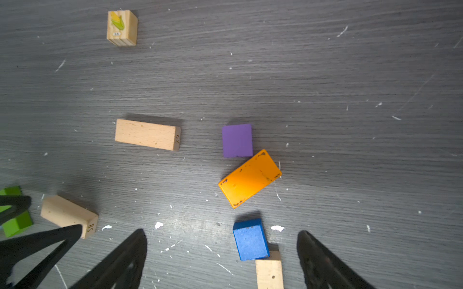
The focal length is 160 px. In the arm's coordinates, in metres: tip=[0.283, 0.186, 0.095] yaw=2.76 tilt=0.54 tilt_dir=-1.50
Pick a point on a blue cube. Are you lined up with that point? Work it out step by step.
Blue cube: pixel (250, 240)
Going straight down, the gripper lands at: (238, 200)
Error right in the picture ≈ 0.011 m
Error up in the picture ≈ -0.035 m
Picture right, in the arm's axes = (cos(yaw), sin(yaw)) = (cos(2.76), sin(2.76)) = (-0.928, 0.372)
Picture up, in the arm's axes = (-sin(yaw), cos(yaw)) = (-0.372, -0.928)
Move = error right * picture right + error up * picture up = 0.011 * (-0.928, 0.372) + (-0.035) * (-0.372, -0.928) = (0.003, 0.037) m
Goal = tip + move = (0.283, 0.186) + (0.003, 0.037) = (0.286, 0.223) m
Distance to move = sqrt(0.003^2 + 0.037^2) = 0.037 m
Lined up (within 0.02 m)? 0.037 >= 0.02, so no
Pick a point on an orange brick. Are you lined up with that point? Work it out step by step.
Orange brick: pixel (249, 179)
Going straight down, the gripper lands at: (238, 200)
Error right in the picture ≈ 0.011 m
Error up in the picture ≈ 0.021 m
Picture right, in the arm's axes = (cos(yaw), sin(yaw)) = (cos(2.76), sin(2.76)) = (-0.928, 0.372)
Picture up, in the arm's axes = (-sin(yaw), cos(yaw)) = (-0.372, -0.928)
Move = error right * picture right + error up * picture up = 0.011 * (-0.928, 0.372) + 0.021 * (-0.372, -0.928) = (-0.018, -0.015) m
Goal = tip + move = (0.283, 0.186) + (-0.018, -0.015) = (0.265, 0.171) m
Distance to move = sqrt((-0.018)^2 + (-0.015)^2) = 0.023 m
Lined up (within 0.02 m)? 0.023 >= 0.02, so no
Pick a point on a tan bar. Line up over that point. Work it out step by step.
Tan bar: pixel (269, 272)
Going straight down, the gripper lands at: (238, 200)
Error right in the picture ≈ 0.029 m
Error up in the picture ≈ -0.065 m
Picture right, in the arm's axes = (cos(yaw), sin(yaw)) = (cos(2.76), sin(2.76)) = (-0.928, 0.372)
Picture up, in the arm's axes = (-sin(yaw), cos(yaw)) = (-0.372, -0.928)
Move = error right * picture right + error up * picture up = 0.029 * (-0.928, 0.372) + (-0.065) * (-0.372, -0.928) = (-0.003, 0.071) m
Goal = tip + move = (0.283, 0.186) + (-0.003, 0.071) = (0.280, 0.257) m
Distance to move = sqrt((-0.003)^2 + 0.071^2) = 0.071 m
Lined up to begin with (within 0.02 m)? 0.071 >= 0.02, so no
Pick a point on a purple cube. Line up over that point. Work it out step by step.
Purple cube: pixel (236, 140)
Going straight down, the gripper lands at: (238, 200)
Error right in the picture ≈ -0.001 m
Error up in the picture ≈ 0.057 m
Picture right, in the arm's axes = (cos(yaw), sin(yaw)) = (cos(2.76), sin(2.76)) = (-0.928, 0.372)
Picture up, in the arm's axes = (-sin(yaw), cos(yaw)) = (-0.372, -0.928)
Move = error right * picture right + error up * picture up = -0.001 * (-0.928, 0.372) + 0.057 * (-0.372, -0.928) = (-0.020, -0.053) m
Goal = tip + move = (0.283, 0.186) + (-0.020, -0.053) = (0.263, 0.133) m
Distance to move = sqrt((-0.020)^2 + (-0.053)^2) = 0.057 m
Lined up to begin with (within 0.02 m)? 0.057 >= 0.02, so no
